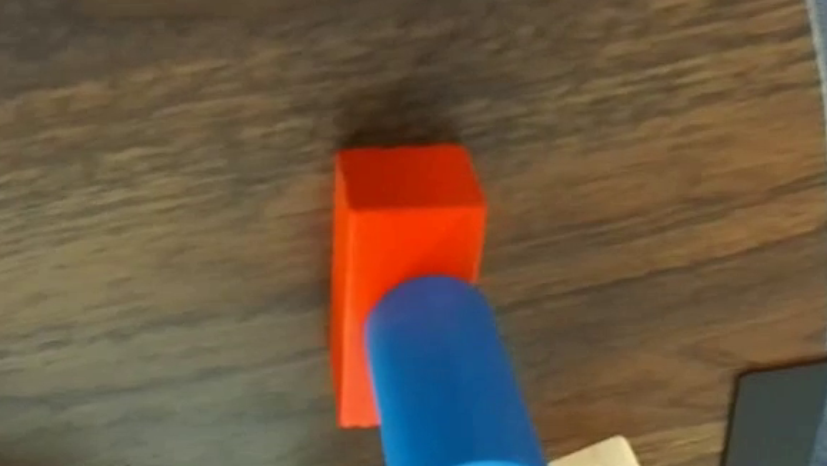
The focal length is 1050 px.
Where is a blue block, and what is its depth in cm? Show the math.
Position in the image: (460, 442)
Opposite edges: (383, 448), (522, 402)
Size in pixels = √((522 - 383)² + (448 - 402)²) = 146 px
Physical size ≈ 2.7 cm
Depth = focal length × physical size / size in pixels = 1050 × 2.7 / 146 = 19.4 cm
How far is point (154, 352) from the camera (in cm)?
27.2
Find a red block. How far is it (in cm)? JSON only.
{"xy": [410, 213], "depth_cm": 21.4}
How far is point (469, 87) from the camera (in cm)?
23.1
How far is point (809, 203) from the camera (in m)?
0.255
